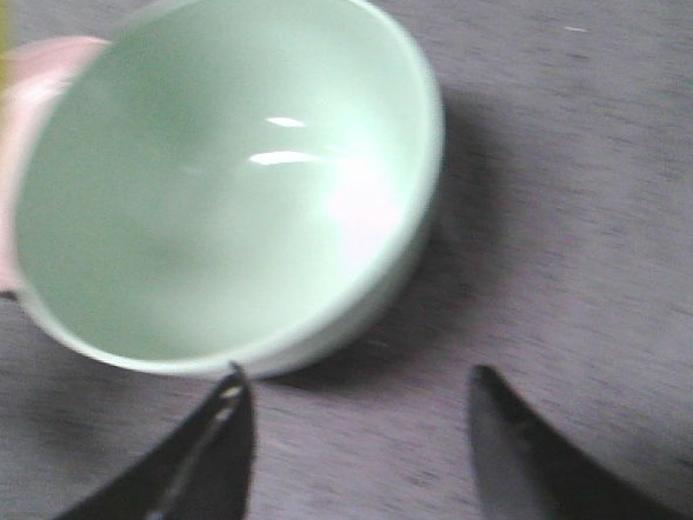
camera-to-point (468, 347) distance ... 27.8 cm
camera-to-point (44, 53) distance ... 43.4 cm
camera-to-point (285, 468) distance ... 27.4 cm
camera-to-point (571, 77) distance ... 33.7 cm
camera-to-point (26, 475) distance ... 30.9 cm
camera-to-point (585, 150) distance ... 31.2 cm
